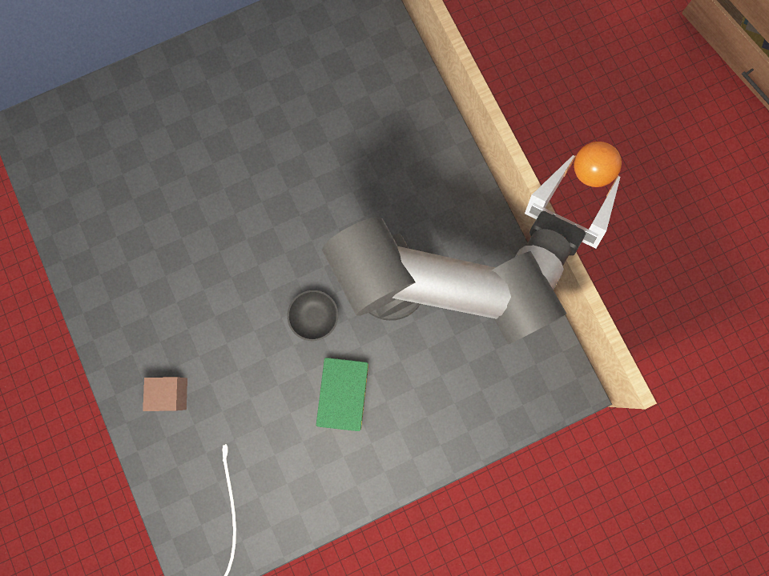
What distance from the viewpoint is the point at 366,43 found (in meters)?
1.17

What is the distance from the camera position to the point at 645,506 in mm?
1775

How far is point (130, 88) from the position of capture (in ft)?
3.82

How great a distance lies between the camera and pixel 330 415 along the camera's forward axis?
1038mm

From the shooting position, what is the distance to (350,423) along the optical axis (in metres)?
1.04

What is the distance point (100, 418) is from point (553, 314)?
145.5 centimetres

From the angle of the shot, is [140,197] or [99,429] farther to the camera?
[99,429]

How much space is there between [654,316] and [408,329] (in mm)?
1073

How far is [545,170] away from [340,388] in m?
1.17

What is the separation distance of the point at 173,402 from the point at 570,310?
671 mm

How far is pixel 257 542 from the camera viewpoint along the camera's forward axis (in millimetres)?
1034

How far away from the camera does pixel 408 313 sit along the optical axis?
41.76 inches

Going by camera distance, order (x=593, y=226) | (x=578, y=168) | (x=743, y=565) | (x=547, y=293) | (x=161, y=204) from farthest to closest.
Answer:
(x=743, y=565) → (x=161, y=204) → (x=578, y=168) → (x=593, y=226) → (x=547, y=293)

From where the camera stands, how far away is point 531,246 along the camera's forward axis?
35.95 inches

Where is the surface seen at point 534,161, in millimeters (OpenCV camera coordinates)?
(455, -384, 1940)

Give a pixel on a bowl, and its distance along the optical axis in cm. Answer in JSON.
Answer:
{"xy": [312, 315], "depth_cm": 108.9}

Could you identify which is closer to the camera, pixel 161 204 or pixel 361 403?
pixel 361 403

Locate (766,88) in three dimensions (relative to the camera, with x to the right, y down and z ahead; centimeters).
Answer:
(113.6, -59.3, 190.3)
